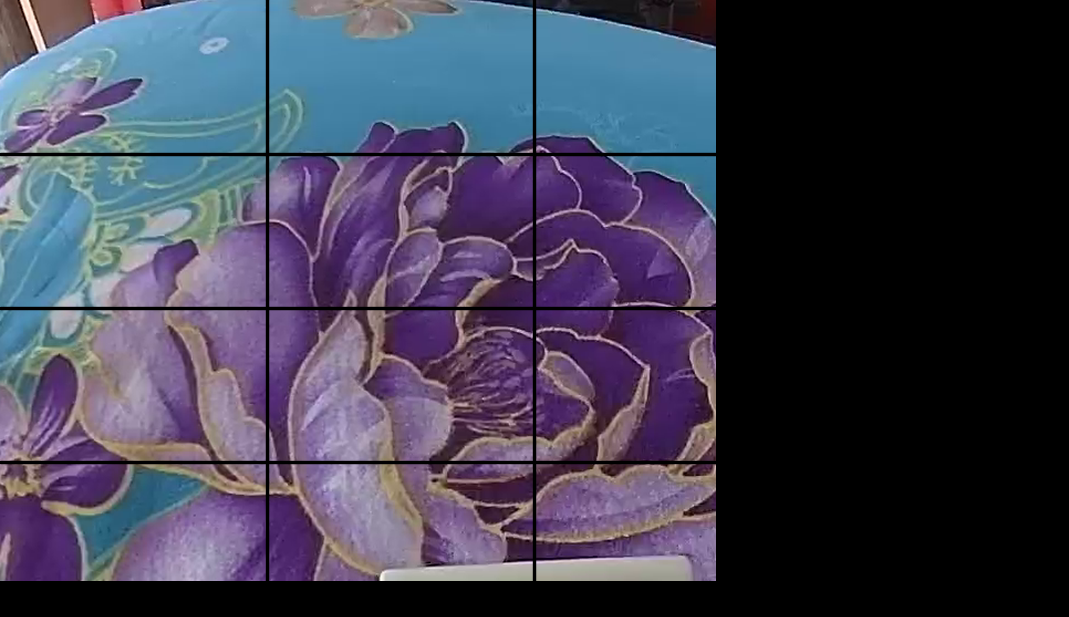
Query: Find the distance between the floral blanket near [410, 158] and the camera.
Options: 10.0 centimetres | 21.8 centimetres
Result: 21.8 centimetres
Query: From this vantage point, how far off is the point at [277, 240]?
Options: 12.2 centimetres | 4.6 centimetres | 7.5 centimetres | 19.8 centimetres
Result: 19.8 centimetres
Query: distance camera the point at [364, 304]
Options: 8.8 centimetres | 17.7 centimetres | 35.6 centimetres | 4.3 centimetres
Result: 17.7 centimetres
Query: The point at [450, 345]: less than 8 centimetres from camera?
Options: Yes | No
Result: No
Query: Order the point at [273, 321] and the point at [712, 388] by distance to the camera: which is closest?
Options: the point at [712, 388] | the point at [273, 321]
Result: the point at [712, 388]
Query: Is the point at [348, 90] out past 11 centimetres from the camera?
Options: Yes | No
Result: Yes
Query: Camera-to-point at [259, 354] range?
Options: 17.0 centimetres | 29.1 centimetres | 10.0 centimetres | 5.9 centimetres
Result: 17.0 centimetres
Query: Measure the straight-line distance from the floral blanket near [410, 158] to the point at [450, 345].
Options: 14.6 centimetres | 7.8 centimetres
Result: 7.8 centimetres
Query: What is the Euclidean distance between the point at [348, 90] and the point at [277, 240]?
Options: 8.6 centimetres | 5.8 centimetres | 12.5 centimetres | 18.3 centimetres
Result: 8.6 centimetres
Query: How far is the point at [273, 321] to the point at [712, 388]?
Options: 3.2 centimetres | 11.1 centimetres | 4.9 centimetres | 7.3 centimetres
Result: 11.1 centimetres
